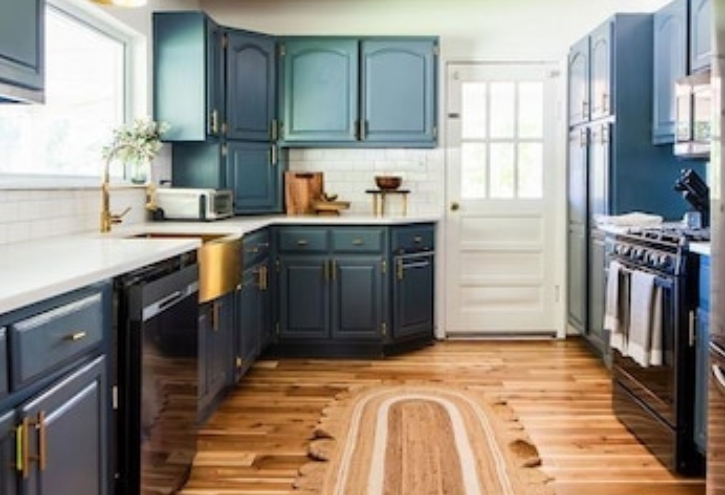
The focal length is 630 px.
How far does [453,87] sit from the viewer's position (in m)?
4.66

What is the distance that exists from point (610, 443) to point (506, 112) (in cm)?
263

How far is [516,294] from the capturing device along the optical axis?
4779mm

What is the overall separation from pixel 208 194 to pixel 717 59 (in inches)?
108

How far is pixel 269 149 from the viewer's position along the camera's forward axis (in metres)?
4.47

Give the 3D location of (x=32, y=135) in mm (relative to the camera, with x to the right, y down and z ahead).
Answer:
(-1460, -501, 2770)

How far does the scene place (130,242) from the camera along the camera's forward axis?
8.13ft

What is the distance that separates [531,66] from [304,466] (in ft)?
11.1

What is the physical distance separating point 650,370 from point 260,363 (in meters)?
2.34

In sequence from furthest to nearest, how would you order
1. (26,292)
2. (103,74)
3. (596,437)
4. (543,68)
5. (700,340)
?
(543,68)
(103,74)
(596,437)
(700,340)
(26,292)

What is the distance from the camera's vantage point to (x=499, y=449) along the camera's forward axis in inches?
109

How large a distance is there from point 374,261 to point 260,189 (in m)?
0.99

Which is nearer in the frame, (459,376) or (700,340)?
(700,340)

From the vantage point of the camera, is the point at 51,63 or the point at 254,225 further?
the point at 254,225

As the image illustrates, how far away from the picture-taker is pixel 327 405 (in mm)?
3332

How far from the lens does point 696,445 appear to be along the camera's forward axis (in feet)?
8.14

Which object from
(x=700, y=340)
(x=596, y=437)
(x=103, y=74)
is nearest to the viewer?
(x=700, y=340)

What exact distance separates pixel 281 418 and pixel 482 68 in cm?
296

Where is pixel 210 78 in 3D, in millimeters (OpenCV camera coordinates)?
(-956, -1070, 3911)

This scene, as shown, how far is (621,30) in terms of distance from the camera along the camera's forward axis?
3714mm

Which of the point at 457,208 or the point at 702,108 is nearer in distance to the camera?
the point at 702,108

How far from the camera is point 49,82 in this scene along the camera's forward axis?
2.93 m

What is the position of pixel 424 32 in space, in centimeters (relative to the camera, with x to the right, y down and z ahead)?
(47, -163, 464)
